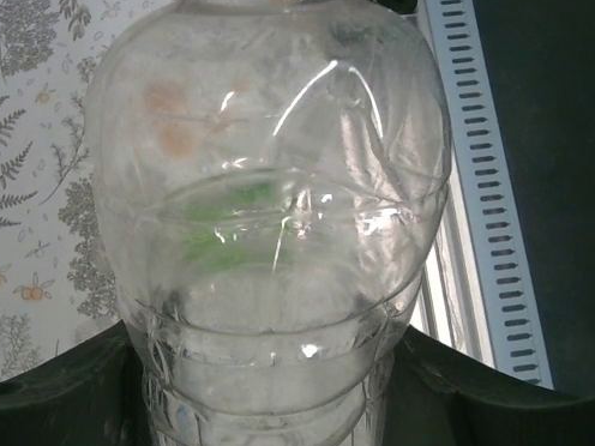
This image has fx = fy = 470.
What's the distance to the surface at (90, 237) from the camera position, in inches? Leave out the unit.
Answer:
14.2
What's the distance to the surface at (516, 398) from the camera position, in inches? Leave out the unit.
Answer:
2.7
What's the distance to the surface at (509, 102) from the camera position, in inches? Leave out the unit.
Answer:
16.0
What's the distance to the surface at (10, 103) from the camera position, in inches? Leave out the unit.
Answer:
14.9
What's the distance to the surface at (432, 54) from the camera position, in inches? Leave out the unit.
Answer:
15.3
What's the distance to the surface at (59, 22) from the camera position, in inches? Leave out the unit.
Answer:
15.6
